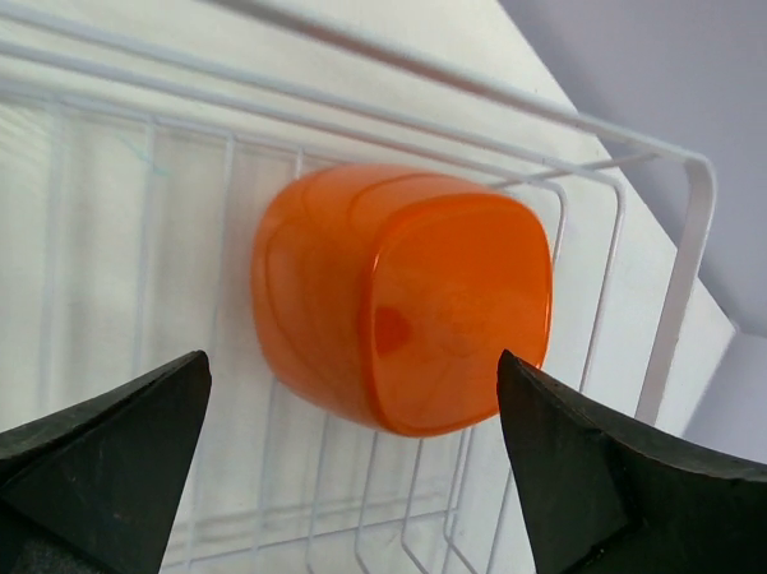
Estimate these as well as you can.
Lining my fingers up with the dish rack at 116,197 takes a sideways move of 9.3 centimetres left.
Centering the tool tip on the orange bowl at 397,274 calls for a sideways translation of 1.4 centimetres right.
Counting only the direction the gripper points, the orange bowl at 397,274 is ahead of the jaw tips by 2.2 centimetres.
Depth-wise, along the approach, the dish rack at 116,197 lies in front of the fingers by 7.4 centimetres.
